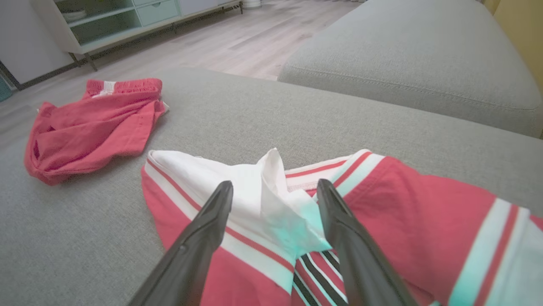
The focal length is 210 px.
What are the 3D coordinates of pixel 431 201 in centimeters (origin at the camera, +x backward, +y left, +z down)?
(-10.7, -8.3, 1.7)

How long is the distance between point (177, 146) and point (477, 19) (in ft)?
3.299

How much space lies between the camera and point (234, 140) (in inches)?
9.32

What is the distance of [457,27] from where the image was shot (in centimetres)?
55.6

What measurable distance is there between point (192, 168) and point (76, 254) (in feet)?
0.398

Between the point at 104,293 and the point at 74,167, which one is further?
the point at 74,167

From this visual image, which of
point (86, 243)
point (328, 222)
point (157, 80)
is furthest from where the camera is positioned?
point (157, 80)

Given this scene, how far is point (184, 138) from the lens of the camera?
0.250 m

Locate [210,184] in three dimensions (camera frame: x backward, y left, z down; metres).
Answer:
(-0.157, 0.046, 0.011)

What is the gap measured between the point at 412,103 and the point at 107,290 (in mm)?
514

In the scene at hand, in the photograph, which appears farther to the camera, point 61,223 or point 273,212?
point 61,223

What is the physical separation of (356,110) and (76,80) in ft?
6.796

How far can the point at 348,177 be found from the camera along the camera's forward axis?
0.433 feet

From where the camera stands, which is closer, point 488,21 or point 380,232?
point 380,232

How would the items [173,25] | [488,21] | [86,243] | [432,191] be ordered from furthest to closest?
[173,25]
[488,21]
[86,243]
[432,191]

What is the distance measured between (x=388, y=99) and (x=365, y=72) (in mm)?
76

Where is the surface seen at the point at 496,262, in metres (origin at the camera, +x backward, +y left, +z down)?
(-0.085, -0.097, 0.040)

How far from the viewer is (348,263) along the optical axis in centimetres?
6.9

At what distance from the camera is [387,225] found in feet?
0.395

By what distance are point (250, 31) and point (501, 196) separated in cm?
234.3

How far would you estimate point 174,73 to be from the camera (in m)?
0.448

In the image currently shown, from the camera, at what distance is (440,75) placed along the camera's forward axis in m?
0.388

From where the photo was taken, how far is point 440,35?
0.503m
